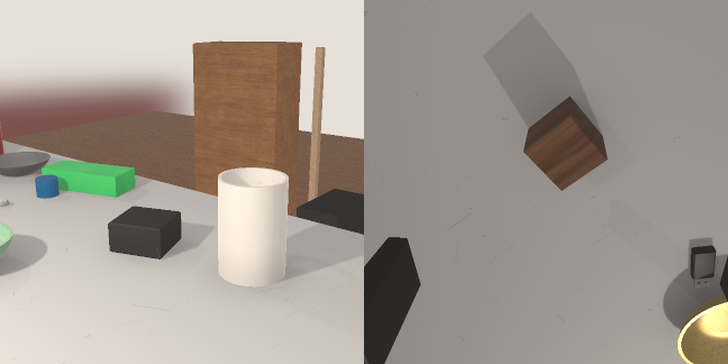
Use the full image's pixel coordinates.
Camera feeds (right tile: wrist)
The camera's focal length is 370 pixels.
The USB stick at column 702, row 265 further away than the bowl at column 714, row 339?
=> no
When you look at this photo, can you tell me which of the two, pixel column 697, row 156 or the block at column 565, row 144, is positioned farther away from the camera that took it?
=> Probably pixel column 697, row 156.
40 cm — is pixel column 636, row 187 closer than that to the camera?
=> yes
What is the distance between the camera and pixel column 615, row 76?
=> Estimated at 21.8 cm.
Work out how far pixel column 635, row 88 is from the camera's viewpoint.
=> It's 22.1 cm away.
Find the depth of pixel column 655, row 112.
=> It's roughly 22.8 cm from the lens.
